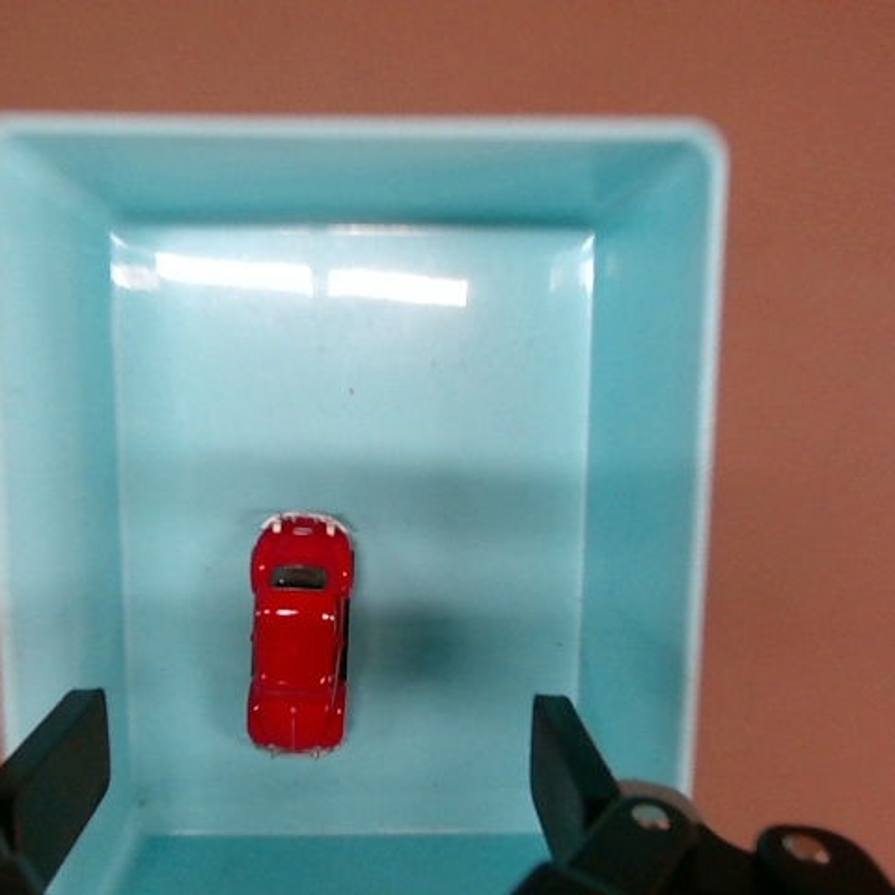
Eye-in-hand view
the toy overall length: 0.105 metres
the toy physical width: 0.042 metres
camera-to-box distance: 0.273 metres
viewer distance to the toy: 0.304 metres
